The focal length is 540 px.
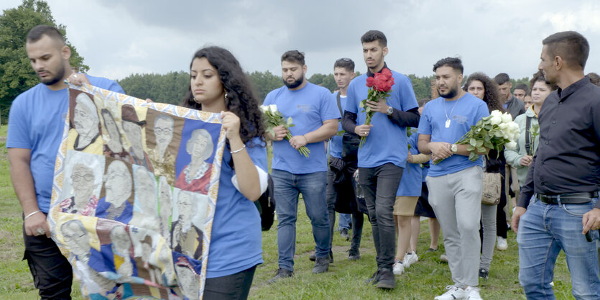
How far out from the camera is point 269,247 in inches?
357

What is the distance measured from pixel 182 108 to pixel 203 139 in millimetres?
223

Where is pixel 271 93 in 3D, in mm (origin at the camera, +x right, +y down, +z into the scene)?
(-385, -760, 7273)

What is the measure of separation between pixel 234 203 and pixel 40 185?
5.48 ft

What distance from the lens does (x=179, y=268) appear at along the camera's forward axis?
309 cm

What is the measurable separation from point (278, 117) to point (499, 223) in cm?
399

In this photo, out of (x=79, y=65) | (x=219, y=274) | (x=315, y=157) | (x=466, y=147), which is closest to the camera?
(x=219, y=274)

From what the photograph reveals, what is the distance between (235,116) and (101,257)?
116 centimetres

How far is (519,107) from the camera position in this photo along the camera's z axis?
953 centimetres

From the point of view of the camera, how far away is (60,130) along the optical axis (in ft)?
13.0

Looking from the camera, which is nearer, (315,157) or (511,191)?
(315,157)

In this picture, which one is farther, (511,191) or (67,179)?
(511,191)

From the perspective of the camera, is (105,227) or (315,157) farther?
(315,157)

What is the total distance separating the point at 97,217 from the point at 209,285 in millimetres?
794

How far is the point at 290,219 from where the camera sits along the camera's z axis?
688 cm

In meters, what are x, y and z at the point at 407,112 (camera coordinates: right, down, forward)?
(1.26, -0.44, 6.35)

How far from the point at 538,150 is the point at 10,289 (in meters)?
6.21

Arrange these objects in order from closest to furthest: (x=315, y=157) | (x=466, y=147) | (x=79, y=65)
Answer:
(x=466, y=147), (x=315, y=157), (x=79, y=65)

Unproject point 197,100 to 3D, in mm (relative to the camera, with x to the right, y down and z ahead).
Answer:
(-620, -299, 3273)

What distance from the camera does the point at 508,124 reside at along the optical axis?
5793 millimetres

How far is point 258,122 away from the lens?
3.33 meters

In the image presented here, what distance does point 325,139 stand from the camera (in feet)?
22.8

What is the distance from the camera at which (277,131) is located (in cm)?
677
